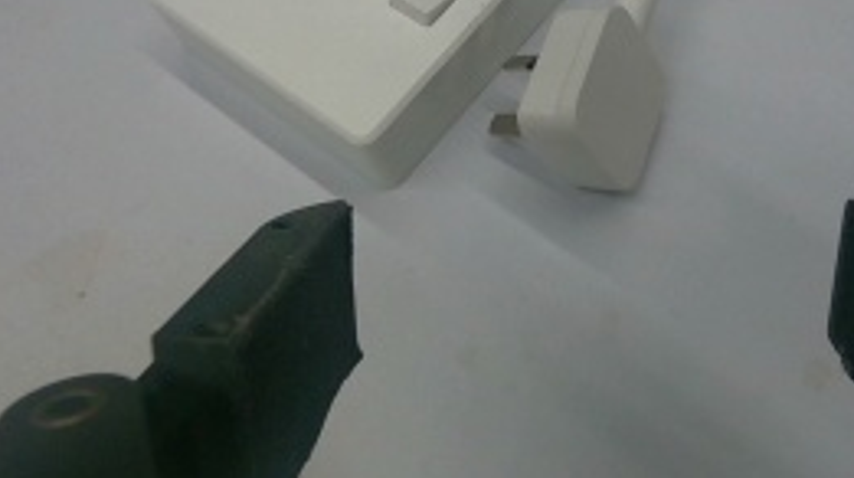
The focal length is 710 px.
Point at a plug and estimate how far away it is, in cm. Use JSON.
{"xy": [584, 122], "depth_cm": 15.4}
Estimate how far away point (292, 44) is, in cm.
17.7
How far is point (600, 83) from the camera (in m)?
0.157
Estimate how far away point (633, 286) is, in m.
0.170
